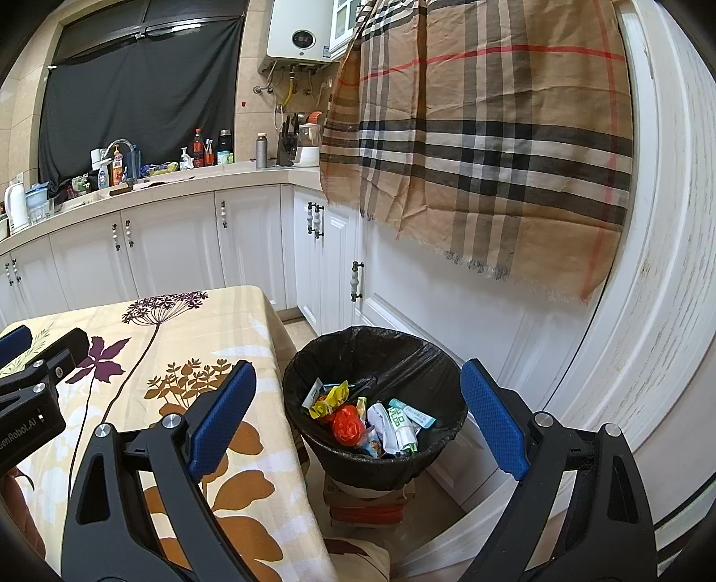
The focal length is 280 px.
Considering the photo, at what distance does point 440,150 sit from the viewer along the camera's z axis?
36.0 centimetres

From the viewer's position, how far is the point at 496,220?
1.040 ft

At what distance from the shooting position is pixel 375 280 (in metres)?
0.700

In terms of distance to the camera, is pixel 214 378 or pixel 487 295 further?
pixel 487 295

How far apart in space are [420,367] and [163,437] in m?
0.436

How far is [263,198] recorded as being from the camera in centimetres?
110.1

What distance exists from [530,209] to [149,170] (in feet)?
5.833

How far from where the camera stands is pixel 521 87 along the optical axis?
0.219m

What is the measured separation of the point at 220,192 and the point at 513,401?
1.191 metres

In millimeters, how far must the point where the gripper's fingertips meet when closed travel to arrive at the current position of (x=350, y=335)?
364

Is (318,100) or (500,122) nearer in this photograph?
(500,122)

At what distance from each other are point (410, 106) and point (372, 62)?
0.186 meters

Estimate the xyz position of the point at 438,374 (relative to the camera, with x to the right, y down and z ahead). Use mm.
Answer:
(131, 142, 430)

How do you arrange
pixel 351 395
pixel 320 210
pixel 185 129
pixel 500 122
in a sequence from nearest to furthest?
pixel 500 122 → pixel 351 395 → pixel 320 210 → pixel 185 129

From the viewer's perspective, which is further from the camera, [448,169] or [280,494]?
[448,169]

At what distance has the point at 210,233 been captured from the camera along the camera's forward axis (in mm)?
1041

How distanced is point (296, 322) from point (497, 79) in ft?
4.452

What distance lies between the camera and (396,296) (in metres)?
0.633

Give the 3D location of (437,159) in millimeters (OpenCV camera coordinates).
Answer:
(117, -193, 370)

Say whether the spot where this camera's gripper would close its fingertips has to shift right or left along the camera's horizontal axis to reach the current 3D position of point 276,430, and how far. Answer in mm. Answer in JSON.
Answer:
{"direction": "left", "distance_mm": 76}

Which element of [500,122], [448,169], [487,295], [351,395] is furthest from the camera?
[351,395]

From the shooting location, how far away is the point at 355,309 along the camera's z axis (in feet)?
2.712

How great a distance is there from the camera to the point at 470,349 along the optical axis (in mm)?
460

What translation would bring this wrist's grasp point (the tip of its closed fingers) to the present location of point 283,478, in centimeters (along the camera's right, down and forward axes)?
(-6.2, 11.5, 4.6)

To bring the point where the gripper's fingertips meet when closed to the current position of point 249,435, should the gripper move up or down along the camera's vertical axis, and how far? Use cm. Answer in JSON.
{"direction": "down", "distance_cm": 9.6}

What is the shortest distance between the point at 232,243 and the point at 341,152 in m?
0.748

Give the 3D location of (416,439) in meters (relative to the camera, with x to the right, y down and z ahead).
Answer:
(0.090, 0.237, 0.381)
